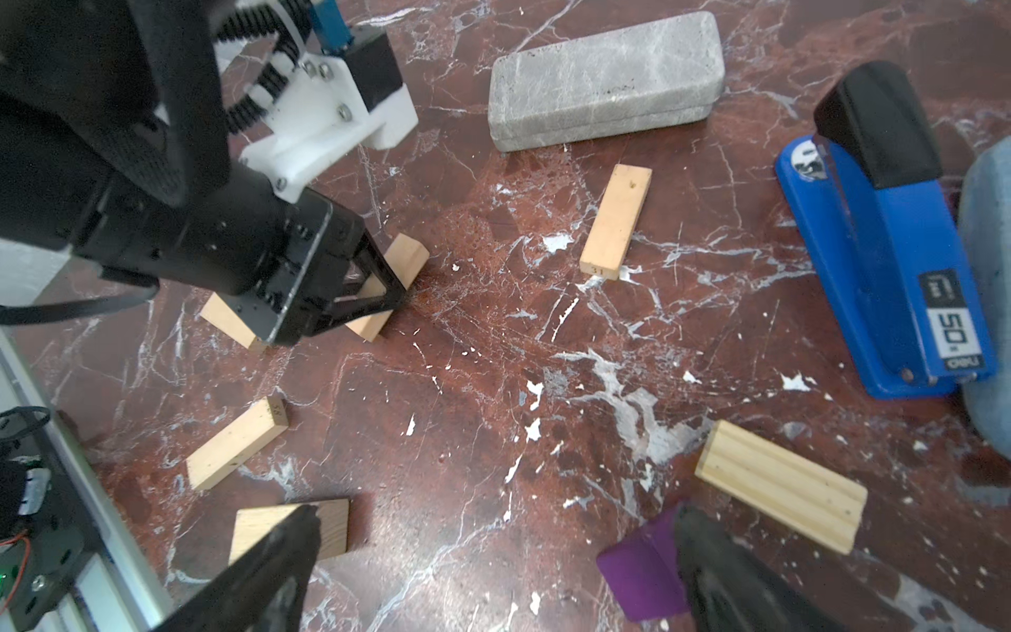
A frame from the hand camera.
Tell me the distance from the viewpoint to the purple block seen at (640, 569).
approx. 16.4 centimeters
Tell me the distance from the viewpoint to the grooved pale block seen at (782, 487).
approx. 16.6 centimeters
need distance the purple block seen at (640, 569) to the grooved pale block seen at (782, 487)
approx. 7.5 centimeters
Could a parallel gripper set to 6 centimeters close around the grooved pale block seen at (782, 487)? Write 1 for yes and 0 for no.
1
